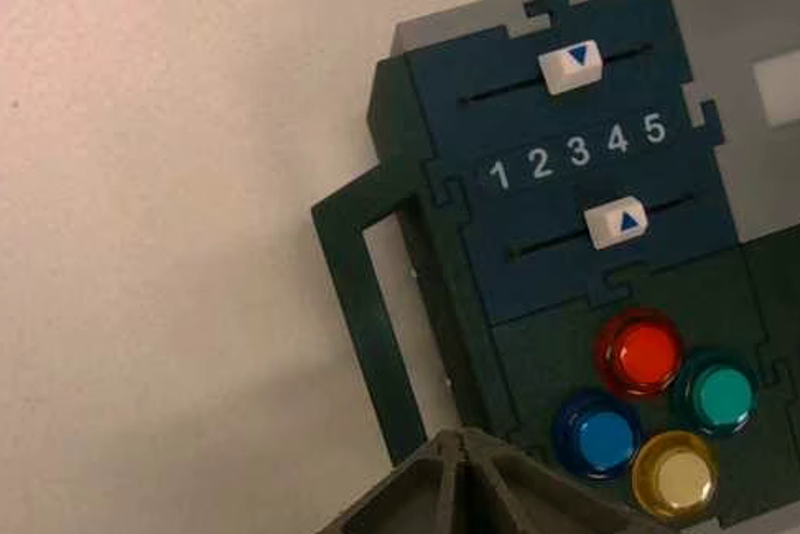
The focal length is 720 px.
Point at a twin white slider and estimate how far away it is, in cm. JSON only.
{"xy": [572, 68], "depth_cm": 23.6}
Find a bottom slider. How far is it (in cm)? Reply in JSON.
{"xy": [618, 223], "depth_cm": 24.1}
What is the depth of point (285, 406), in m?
0.333
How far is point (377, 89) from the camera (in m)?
0.261
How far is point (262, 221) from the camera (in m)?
0.328
